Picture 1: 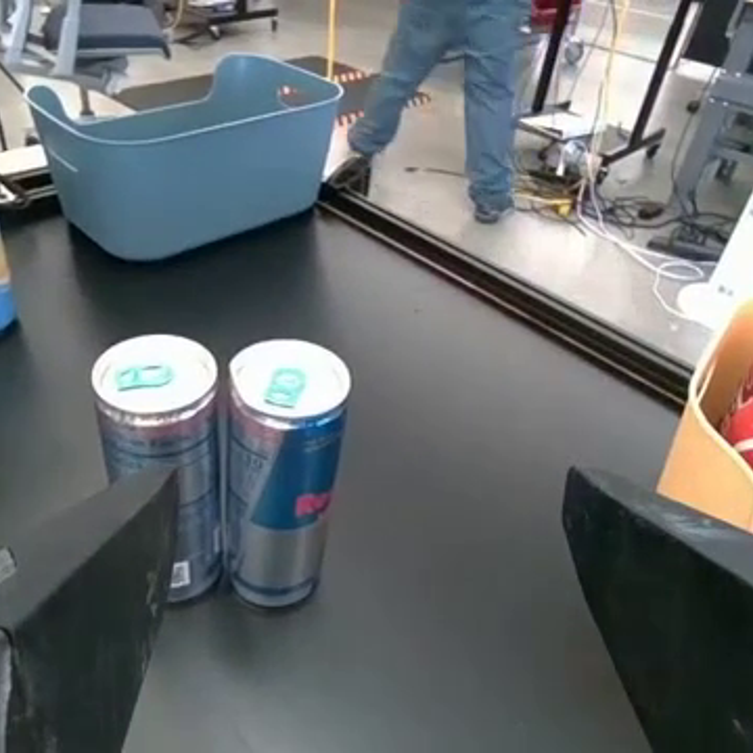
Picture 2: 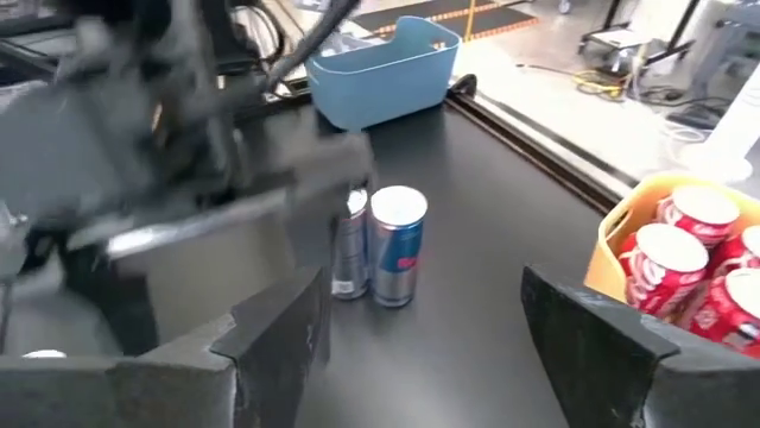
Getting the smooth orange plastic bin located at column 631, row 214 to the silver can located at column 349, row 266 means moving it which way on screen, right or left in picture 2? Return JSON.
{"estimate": "left"}
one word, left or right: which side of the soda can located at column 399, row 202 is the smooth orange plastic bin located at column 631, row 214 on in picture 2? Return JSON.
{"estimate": "right"}
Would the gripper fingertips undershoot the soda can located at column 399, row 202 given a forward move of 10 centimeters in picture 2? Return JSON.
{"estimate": true}
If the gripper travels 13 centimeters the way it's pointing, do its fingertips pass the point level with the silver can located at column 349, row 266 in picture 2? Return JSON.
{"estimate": false}
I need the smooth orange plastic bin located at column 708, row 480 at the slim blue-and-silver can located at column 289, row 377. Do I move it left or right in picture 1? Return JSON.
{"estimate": "left"}
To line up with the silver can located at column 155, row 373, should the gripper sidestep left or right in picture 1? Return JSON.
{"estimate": "left"}
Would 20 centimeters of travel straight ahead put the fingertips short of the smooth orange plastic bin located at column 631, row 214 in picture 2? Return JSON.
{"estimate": true}
